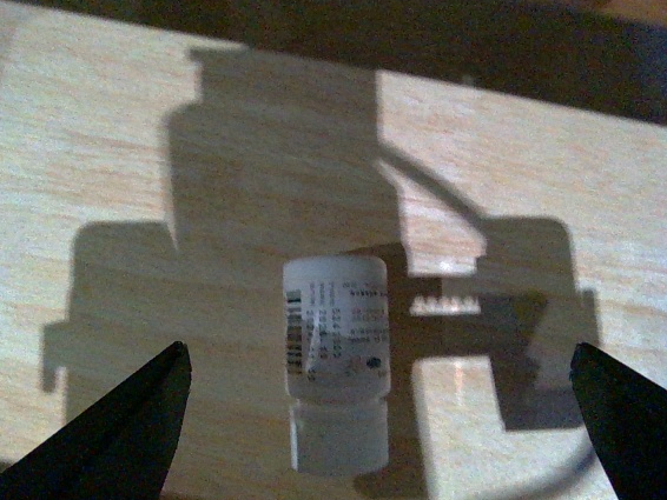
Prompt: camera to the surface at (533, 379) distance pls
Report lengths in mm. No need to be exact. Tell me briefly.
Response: 141 mm from the camera.

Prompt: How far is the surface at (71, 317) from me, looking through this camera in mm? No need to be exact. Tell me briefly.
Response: That's 151 mm.

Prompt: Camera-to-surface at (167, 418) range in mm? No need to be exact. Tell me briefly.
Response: Depth: 91 mm.

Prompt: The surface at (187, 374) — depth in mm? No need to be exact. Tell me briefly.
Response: It's roughly 104 mm from the lens.

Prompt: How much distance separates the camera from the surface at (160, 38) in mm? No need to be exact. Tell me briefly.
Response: Maybe 168 mm.

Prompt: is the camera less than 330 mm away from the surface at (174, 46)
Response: Yes

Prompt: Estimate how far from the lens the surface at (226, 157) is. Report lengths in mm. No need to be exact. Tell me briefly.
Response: Around 159 mm.

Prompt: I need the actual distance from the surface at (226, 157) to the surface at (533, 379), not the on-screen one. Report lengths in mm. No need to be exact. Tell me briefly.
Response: Roughly 122 mm in a straight line.

